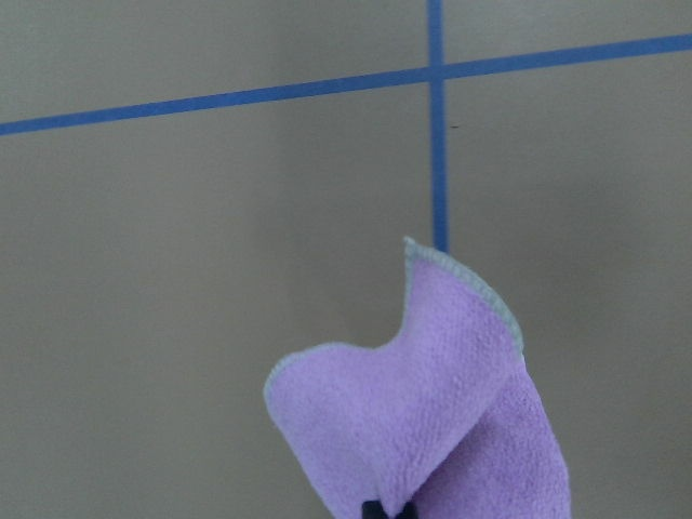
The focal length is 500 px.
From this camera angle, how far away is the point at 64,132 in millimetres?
402

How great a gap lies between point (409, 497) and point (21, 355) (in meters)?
0.37

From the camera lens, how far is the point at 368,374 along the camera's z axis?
18.9cm

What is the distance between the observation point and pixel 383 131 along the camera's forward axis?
35.2 centimetres

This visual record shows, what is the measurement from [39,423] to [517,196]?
40.4 centimetres

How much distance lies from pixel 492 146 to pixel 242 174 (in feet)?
0.59

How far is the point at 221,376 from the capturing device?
368 millimetres

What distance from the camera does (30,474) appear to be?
1.303ft

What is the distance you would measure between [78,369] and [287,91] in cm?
26.9

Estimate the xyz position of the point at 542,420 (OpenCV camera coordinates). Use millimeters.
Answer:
(78, 65, 200)

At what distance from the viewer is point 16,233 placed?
1.336ft

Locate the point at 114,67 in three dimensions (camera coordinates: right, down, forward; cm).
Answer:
(-18.4, -15.0, 39.5)

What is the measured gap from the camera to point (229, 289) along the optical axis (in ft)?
1.21

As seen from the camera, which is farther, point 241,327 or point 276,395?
point 241,327

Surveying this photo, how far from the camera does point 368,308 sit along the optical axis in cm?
34.9

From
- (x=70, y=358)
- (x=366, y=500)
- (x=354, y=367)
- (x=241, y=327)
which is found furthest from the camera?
(x=70, y=358)

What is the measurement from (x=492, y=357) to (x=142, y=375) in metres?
0.29

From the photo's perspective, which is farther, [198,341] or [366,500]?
[198,341]

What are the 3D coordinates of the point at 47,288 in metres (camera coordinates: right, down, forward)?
(-0.241, 0.024, 0.400)

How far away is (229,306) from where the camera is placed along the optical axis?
36.9 centimetres

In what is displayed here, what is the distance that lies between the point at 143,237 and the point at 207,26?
0.552 ft

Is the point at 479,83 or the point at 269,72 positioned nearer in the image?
the point at 479,83

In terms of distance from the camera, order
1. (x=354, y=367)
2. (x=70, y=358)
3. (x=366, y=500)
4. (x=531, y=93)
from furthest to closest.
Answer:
(x=70, y=358) → (x=531, y=93) → (x=354, y=367) → (x=366, y=500)
